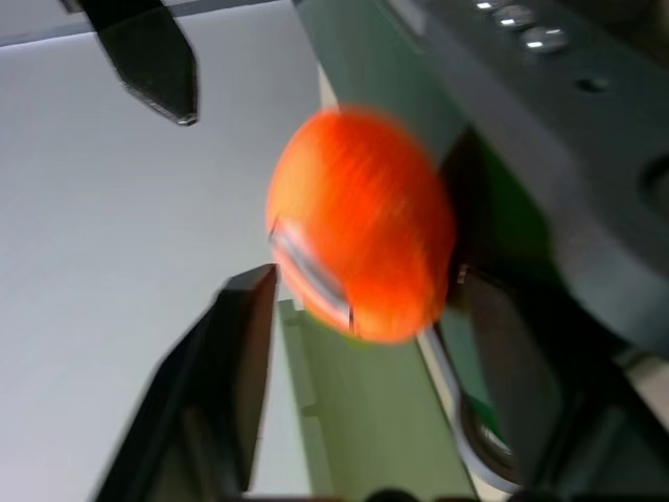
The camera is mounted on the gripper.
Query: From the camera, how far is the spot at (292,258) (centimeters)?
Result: 10.9 centimeters.
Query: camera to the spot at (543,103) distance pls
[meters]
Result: 0.081 meters.
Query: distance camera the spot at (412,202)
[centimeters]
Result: 10.2 centimeters.
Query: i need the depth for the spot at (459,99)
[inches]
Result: 3.9 inches.
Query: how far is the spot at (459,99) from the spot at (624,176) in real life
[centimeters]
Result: 4.4 centimeters.
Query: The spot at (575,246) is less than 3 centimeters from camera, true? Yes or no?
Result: No.
